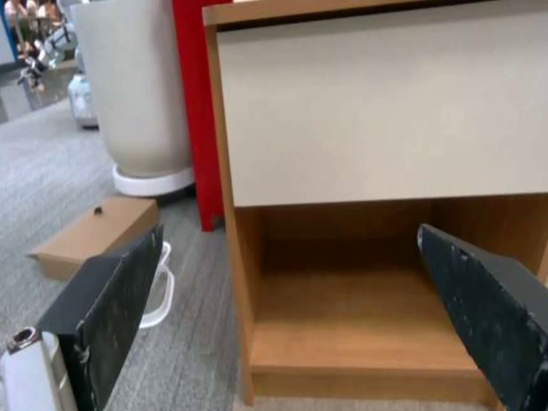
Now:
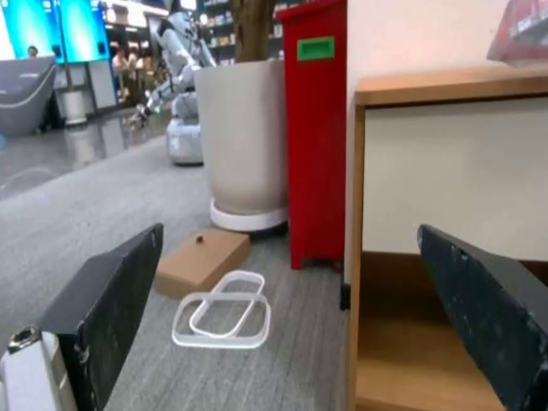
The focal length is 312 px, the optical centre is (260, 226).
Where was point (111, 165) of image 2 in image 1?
[3, 133]
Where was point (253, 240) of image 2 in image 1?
[162, 204]
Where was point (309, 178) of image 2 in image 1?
[211, 130]
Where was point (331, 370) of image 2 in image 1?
[235, 336]
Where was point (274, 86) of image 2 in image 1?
[168, 26]
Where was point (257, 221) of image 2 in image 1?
[165, 183]
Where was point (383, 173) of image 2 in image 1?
[246, 112]
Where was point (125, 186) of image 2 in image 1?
[20, 157]
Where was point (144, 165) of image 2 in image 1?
[46, 131]
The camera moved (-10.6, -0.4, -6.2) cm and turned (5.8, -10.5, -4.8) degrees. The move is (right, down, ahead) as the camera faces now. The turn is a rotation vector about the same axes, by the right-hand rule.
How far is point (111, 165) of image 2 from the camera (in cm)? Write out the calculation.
Match in image 1: (3, 133)
Lens distortion: small, but non-square pixels can throw off triangulation
Depth by eye ≈ 256.6 cm
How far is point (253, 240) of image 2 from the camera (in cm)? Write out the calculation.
Match in image 1: (162, 204)
Lens distortion: small
With the camera's turn undone = (162, 204) rotated by (-5.8, 10.5, 4.8) degrees = (223, 230)
Shift in x = 223 − 253 = -30 px
Pixels from centre = 223 − 260 = -37 px
Depth = (focal length × move right − pixels from centre × move ahead) / shift = (312 × (-10.6) − (-37) × (-6.2)) / (-30) = (-3307.2 − 229.4) / (-30) = -3536.6 / (-30) = 117.9 cm
